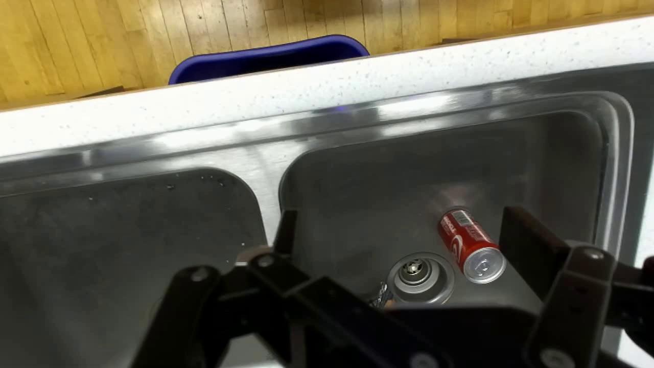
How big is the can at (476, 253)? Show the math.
Physical span ≈ 11.4 cm
Endpoints: (449, 210), (493, 280)
Span in the image = sqrt((493 - 449)^2 + (280 - 210)^2) = 83 px
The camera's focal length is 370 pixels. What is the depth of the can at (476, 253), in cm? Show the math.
Distance from the camera = focal length * physical span / span in the image = 370 * 11.4 / 83 = 50.8 cm
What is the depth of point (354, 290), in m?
0.598
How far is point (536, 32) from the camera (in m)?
0.353
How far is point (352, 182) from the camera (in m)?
0.522
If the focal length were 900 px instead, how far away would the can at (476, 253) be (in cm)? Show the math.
Distance from the camera = focal length * physical span / span in the image = 900 * 11.4 / 83 = 123.6 cm
